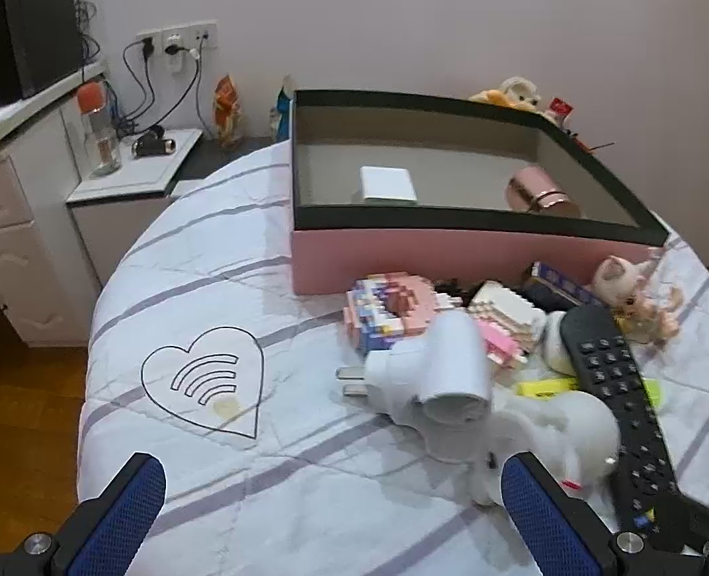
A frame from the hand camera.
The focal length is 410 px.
Does the camera see the spot at (131, 525) at a greater distance than the spot at (285, 502)? Answer yes or no.
Answer:
no
Does the camera see the spot at (337, 222) at a greater distance than the spot at (500, 131)? Answer yes or no.
Answer:
no
Does the camera see the spot at (617, 94) at a greater distance than the spot at (372, 237)? Answer yes or no.
Answer:
yes
How much distance lies between the spot at (372, 237) and the spot at (231, 439), point to point?
Answer:
The spot at (231, 439) lies at a distance from the spot at (372, 237) of about 12.6 cm.
